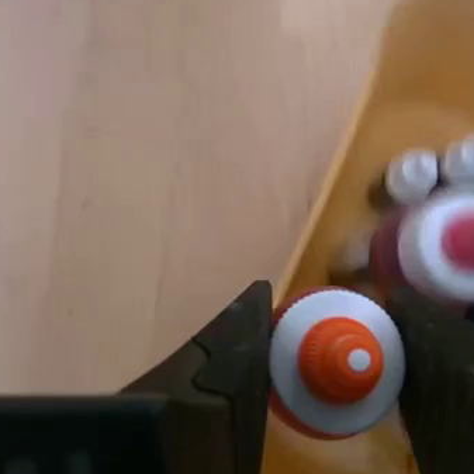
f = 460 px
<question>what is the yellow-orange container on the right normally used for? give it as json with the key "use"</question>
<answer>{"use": "holding or storing items"}</answer>
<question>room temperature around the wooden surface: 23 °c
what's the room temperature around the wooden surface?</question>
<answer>it's 23 °c.</answer>
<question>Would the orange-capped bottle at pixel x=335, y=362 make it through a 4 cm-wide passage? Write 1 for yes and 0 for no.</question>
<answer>1</answer>
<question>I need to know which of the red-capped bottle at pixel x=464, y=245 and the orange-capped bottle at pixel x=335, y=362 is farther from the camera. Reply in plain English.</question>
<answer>The red-capped bottle lies farther out.</answer>
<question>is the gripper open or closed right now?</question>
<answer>closed around something</answer>
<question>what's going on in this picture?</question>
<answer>a dark gripper is holding something with a ridged top over a yellow-orange container with a few other items in it, next to a light wood surface.</answer>
